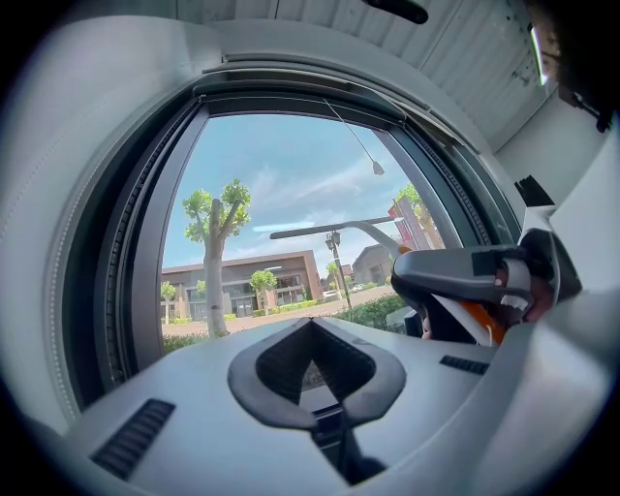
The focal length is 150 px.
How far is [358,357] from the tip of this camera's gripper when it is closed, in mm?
53

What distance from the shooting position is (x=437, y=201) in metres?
0.410

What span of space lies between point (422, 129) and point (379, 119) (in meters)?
0.193

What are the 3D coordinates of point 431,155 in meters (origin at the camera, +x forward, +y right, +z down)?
(0.396, 0.454, -0.341)

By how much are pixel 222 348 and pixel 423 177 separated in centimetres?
69.2

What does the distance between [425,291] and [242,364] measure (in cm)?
12.4

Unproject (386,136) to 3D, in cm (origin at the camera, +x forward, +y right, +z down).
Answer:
(53.0, 35.2, -51.0)

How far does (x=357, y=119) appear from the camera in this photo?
18.08 inches

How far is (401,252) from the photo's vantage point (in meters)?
0.130

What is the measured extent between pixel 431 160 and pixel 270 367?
69.7 cm

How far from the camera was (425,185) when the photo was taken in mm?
437

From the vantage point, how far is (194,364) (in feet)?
0.143

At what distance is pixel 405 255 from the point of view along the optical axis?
11.0 cm

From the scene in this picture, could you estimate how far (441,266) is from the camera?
8.2 cm

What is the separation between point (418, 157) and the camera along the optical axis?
17.58 inches

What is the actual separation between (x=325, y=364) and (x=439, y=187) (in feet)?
2.049

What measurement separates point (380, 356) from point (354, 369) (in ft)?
0.062

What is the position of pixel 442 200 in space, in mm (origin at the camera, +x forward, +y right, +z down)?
(399, 470, -166)

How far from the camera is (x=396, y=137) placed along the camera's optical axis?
20.02 inches
